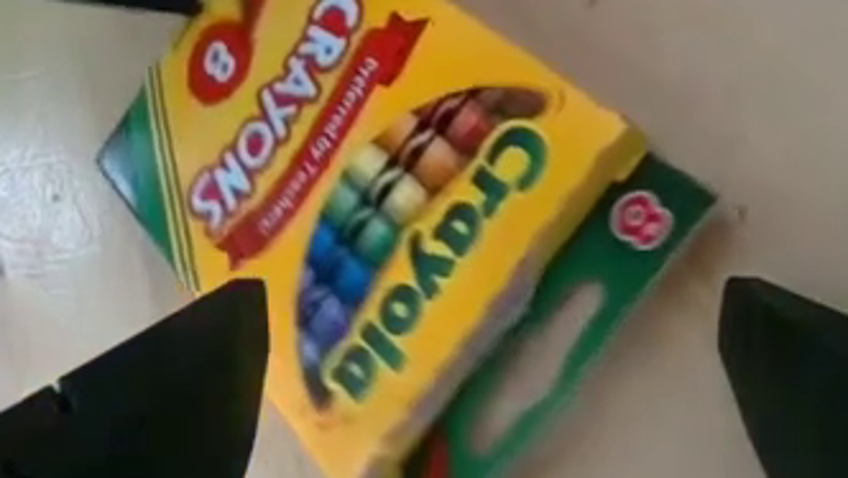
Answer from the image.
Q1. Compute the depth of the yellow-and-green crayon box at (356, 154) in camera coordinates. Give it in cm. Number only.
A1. 13.5

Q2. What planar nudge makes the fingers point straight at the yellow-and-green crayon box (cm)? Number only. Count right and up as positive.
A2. (-2.2, 1.1)

